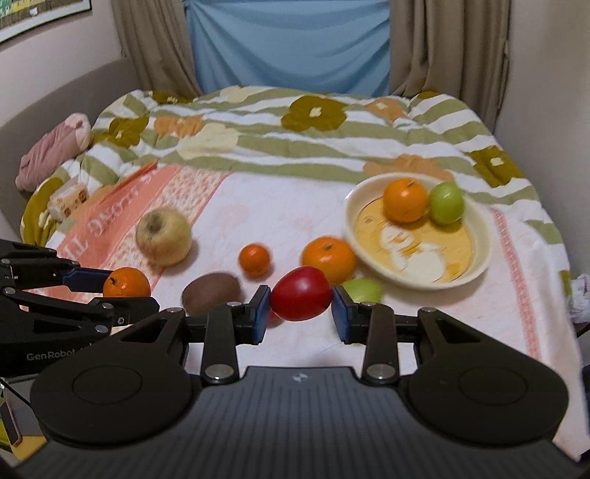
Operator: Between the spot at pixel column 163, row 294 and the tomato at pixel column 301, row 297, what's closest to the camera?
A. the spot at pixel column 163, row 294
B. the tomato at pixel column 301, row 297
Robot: B. the tomato at pixel column 301, row 297
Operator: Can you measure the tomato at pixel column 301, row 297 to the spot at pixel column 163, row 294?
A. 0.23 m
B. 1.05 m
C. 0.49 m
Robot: A. 0.23 m
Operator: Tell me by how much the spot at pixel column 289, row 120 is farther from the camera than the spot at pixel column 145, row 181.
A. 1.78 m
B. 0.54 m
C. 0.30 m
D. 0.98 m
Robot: B. 0.54 m
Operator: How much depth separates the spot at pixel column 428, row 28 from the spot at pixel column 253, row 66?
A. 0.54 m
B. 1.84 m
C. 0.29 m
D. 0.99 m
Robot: A. 0.54 m
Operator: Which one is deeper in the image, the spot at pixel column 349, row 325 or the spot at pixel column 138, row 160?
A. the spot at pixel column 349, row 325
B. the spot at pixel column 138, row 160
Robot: B. the spot at pixel column 138, row 160
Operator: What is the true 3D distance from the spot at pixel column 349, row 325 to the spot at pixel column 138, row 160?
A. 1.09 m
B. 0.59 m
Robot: A. 1.09 m
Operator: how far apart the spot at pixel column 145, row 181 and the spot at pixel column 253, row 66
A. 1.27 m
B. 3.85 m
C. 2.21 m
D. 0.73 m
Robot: A. 1.27 m
